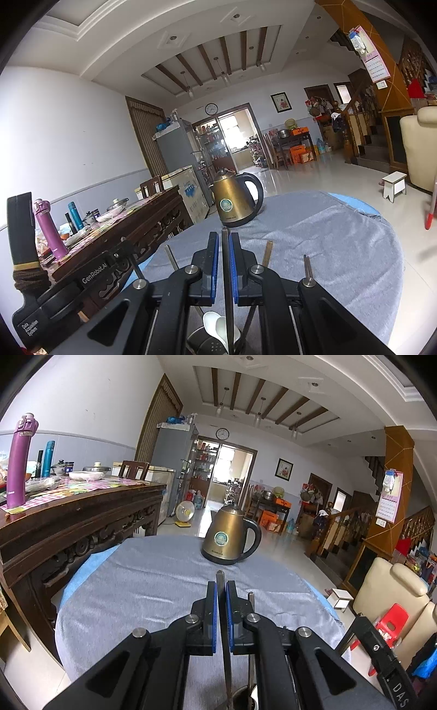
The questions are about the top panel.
Q1. Under 8 metres from the camera, the point at (202, 86)? Answer yes or no.
A1. Yes.

Q2. Find the depth of the point at (123, 205). Report lengths in m. Digits only.
A2. 0.91

Q3. What's nearer the camera in this picture, the point at (139, 123) or the point at (104, 238)?
A3. point at (104, 238)

Q4. Estimate how far from the lens the point at (168, 172) is. Report lengths in m. Digits only.
A4. 3.16

Q5. Where along the depth axis is the point at (161, 56), counting from the camera in m? Digits only.
A5. 1.80

Q6. In this picture, how far from the camera is the point at (290, 152) in m? Digits only.
A6. 3.96

Q7. Using depth, how far is the point at (139, 123) from the point at (161, 56) in m? Digits only.
A7. 1.27

